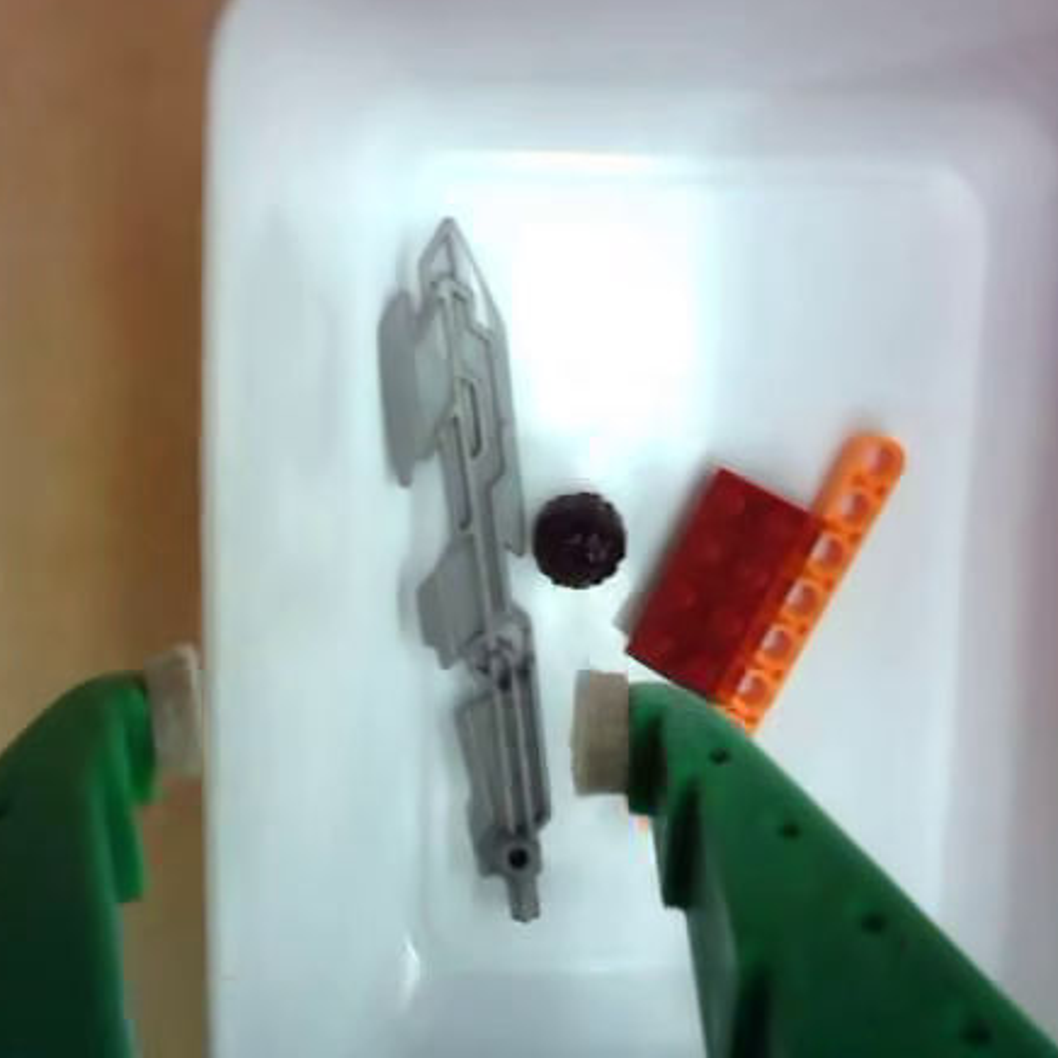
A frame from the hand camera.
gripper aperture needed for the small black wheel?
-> 21 millimetres
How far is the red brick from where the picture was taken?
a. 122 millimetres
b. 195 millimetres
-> b
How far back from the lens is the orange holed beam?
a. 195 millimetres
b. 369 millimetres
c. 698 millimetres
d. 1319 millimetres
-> a
